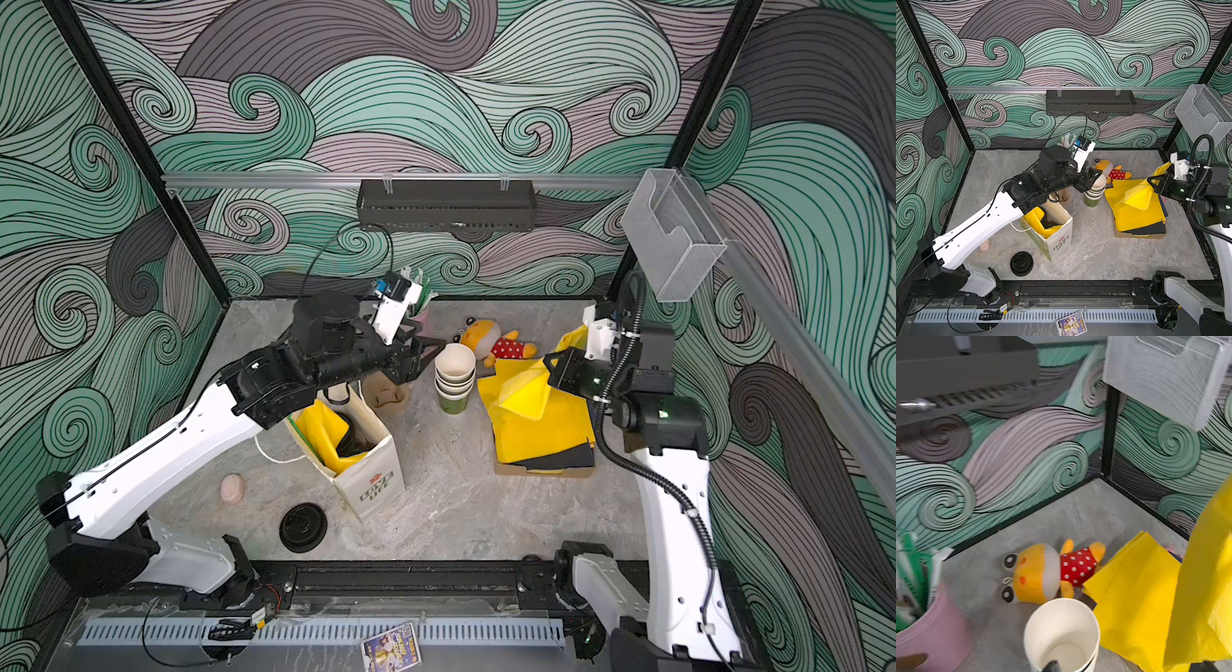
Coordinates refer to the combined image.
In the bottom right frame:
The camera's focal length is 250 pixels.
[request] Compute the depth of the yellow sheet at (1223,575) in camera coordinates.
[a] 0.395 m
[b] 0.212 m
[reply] [b] 0.212 m
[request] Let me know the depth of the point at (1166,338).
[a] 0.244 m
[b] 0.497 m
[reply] [b] 0.497 m
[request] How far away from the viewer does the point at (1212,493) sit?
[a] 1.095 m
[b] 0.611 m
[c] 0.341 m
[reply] [b] 0.611 m
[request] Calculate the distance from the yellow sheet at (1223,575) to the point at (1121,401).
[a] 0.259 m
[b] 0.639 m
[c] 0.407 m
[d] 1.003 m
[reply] [b] 0.639 m
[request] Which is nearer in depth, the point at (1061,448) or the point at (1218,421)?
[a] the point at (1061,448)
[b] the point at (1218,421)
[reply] [b] the point at (1218,421)
